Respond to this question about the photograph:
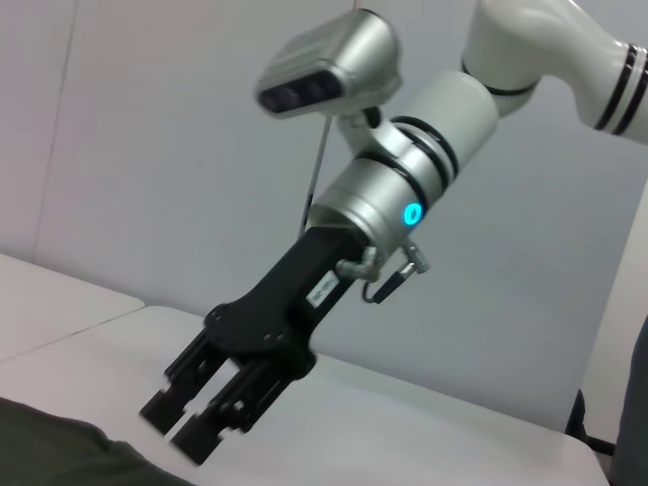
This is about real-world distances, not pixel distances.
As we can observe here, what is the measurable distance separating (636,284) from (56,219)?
184.1 cm

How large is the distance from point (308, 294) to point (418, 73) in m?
0.455

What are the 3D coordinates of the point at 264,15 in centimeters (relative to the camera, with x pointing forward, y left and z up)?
(78.1, 6.6, 29.1)

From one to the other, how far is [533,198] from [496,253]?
77 mm

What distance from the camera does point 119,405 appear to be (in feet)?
1.789

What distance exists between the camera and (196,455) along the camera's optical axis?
1.161 feet

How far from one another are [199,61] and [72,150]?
0.226m

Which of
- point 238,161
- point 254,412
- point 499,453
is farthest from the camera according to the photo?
point 238,161

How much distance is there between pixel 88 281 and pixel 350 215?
604 mm

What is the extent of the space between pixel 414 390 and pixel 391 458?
7.89 inches

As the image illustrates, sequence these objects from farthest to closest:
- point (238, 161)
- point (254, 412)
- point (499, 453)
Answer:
1. point (238, 161)
2. point (499, 453)
3. point (254, 412)

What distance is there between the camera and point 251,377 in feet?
1.183

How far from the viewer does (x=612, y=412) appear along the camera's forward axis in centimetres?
211.0

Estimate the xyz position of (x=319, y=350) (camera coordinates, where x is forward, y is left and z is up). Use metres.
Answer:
(0.817, -0.003, -0.138)

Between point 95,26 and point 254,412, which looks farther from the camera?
point 95,26

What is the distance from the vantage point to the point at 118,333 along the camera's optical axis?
0.712 metres

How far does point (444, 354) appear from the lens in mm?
782

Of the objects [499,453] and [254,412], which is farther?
[499,453]

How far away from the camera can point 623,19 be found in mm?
699

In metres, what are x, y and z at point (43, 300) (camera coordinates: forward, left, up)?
(0.764, 0.336, -0.066)

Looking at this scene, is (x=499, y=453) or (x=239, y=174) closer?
(x=499, y=453)

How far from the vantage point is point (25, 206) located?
0.900m

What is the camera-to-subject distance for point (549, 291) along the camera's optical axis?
74.8 centimetres
